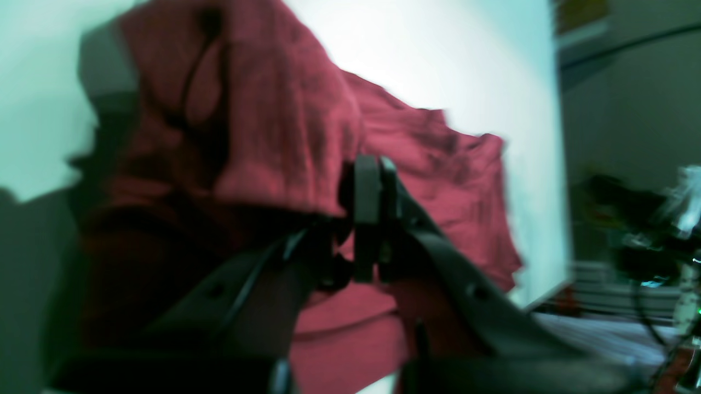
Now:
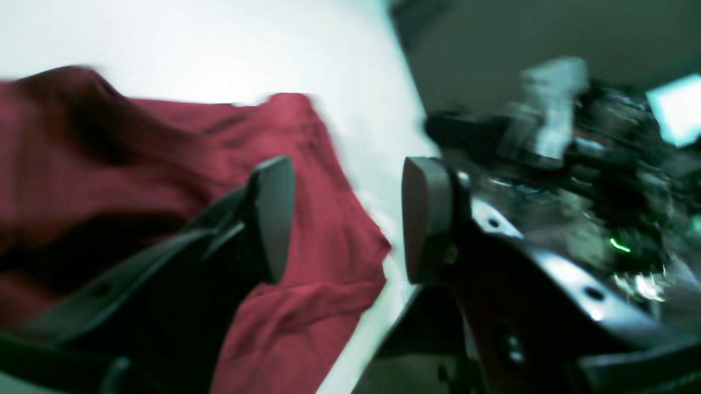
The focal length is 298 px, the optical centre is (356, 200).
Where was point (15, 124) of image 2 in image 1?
[420, 116]
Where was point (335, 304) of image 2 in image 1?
[488, 268]
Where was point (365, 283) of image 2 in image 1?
[504, 266]
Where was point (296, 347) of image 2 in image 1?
hidden
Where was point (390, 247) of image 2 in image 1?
[522, 253]
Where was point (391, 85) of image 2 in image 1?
[549, 134]
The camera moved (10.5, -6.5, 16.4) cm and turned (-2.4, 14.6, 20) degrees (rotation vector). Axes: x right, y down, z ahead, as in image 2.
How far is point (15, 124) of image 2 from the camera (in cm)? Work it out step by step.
In image 1: (420, 116)
Lens distortion: too large to triangulate
Depth ~ 12.7 cm
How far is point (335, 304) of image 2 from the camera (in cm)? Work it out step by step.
In image 1: (488, 268)
Lens distortion: small
Corrected for the turn = (488, 268) rotated by (2.4, -14.6, -20) degrees = (417, 218)
Parallax in y = 218 - 304 = -86 px
Pixels from centre = 218 - 200 = 18 px
Depth = (focal length * move down - pixels from centre * move ahead) / parallax = (298 * (-6.5) - 18 * 16.4) / (-86) = (-1937 - 295.2) / (-86) = -2232.2 / (-86) = 26.0 cm
